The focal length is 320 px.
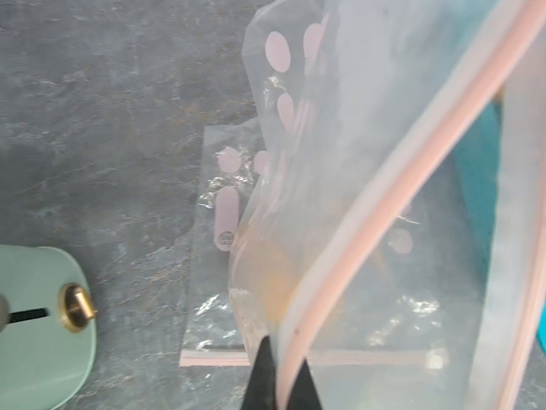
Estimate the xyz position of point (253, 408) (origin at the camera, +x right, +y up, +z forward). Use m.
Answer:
(-0.004, -0.040, 0.072)

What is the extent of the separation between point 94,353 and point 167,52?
1.040 feet

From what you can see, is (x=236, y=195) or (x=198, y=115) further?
(x=198, y=115)

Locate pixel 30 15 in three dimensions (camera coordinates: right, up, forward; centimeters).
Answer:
(-30.8, 22.7, 39.7)

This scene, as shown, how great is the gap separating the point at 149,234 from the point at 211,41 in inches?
9.24

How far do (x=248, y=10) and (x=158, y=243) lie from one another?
0.299m

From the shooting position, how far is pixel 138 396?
311mm

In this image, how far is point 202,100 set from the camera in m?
0.377

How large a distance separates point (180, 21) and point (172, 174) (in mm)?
196

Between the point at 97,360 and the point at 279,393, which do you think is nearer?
the point at 279,393

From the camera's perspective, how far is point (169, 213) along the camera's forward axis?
1.133 feet

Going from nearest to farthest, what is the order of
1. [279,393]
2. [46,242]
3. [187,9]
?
[279,393], [46,242], [187,9]

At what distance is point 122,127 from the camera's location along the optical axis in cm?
36.7

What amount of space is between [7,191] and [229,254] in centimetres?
24.8

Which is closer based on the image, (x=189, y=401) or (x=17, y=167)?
(x=189, y=401)

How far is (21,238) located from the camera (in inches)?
13.31

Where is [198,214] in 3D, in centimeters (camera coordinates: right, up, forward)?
(-7.9, -0.8, 34.4)

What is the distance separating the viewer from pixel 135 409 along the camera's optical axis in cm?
30.9

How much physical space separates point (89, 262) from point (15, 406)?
0.128 meters

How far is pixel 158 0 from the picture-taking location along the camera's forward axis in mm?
408

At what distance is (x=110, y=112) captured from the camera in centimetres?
37.1

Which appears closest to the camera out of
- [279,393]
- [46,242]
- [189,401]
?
[279,393]

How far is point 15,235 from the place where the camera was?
33.9 cm
